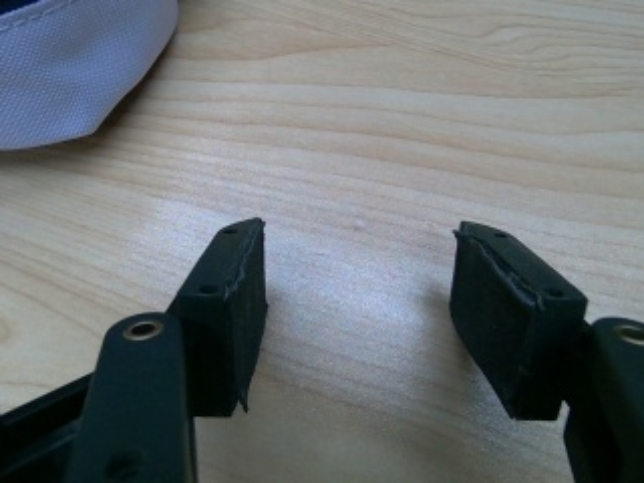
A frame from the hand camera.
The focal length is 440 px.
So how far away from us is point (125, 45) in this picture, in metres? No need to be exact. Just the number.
0.13
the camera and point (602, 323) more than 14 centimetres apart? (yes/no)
No.
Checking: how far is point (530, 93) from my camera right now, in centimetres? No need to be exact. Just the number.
15
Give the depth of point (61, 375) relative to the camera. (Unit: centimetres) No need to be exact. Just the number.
10
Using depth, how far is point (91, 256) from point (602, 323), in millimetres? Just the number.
115
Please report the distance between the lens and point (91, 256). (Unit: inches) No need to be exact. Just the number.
5
